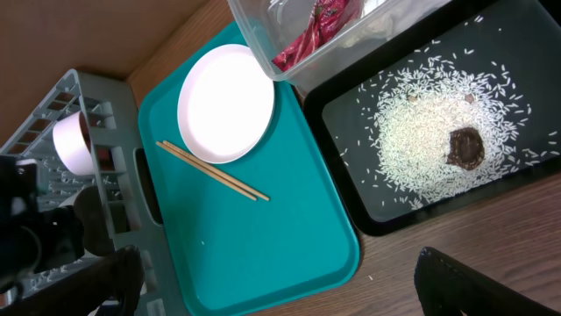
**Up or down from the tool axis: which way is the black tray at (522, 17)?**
up

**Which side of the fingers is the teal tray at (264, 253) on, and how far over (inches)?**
0.8 in to the left

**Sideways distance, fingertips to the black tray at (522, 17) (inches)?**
9.7 in to the right

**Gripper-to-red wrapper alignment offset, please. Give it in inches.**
2.2 in to the right; 3.0 in up

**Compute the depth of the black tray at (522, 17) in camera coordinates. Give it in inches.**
about 11.2 in

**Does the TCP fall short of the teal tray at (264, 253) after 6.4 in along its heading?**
yes

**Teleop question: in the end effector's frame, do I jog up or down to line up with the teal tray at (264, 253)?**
down

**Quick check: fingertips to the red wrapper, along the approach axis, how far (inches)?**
about 11.2 in

